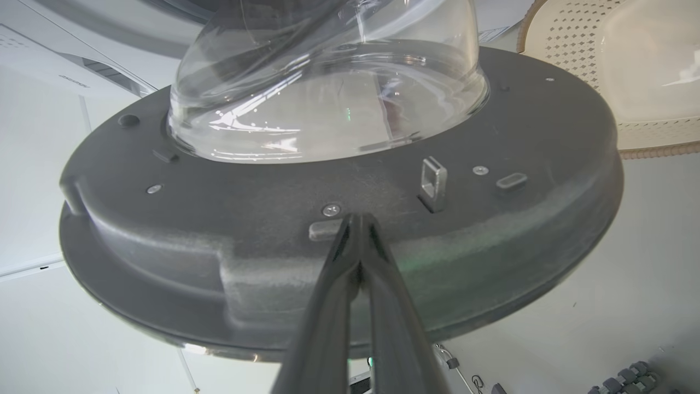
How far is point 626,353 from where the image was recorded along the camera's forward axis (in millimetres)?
437

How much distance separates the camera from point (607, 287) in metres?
0.462

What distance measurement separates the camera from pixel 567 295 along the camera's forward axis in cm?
53.8

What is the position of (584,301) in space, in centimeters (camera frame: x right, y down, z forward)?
(45.3, 16.7, 50.7)

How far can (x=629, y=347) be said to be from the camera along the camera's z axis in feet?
1.418

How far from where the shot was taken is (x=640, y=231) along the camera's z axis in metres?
0.407

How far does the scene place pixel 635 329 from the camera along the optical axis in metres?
0.423

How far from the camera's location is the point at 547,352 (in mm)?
587

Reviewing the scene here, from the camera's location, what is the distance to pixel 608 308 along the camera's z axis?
0.464 meters

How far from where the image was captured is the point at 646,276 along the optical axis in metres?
0.402

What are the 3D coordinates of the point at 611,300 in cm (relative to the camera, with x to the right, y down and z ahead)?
(46.0, 15.1, 45.8)
